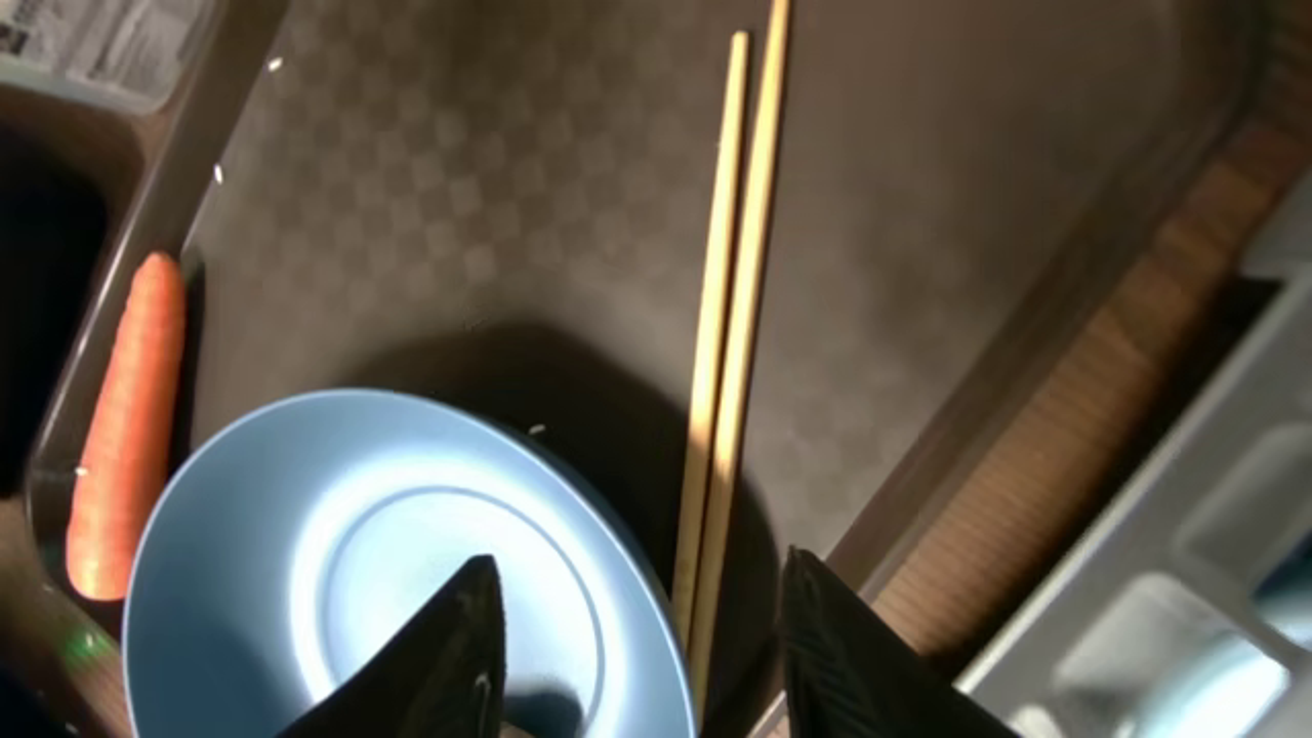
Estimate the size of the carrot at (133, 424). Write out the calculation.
Physical span ≈ 13.8 cm
Endpoints: (94, 599), (170, 259)
Span in the image = √((170 − 94)² + (599 − 259)²) = 348 px
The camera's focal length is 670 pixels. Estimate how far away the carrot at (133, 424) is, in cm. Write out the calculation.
Distance = focal length × physical span / span in the image = 670 × 13.8 / 348 = 26.6 cm
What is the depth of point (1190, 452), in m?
0.154
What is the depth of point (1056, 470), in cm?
19.5
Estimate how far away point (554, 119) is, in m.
0.225
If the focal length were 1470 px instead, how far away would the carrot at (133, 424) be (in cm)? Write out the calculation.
Distance = focal length × physical span / span in the image = 1470 × 13.8 / 348 = 58.3 cm
